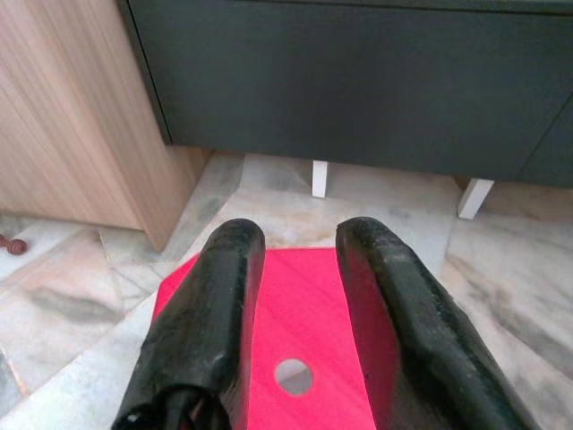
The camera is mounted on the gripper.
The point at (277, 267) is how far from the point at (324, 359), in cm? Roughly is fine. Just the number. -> 10
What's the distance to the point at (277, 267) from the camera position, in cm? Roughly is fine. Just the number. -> 37
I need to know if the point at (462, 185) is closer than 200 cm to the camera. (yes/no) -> yes
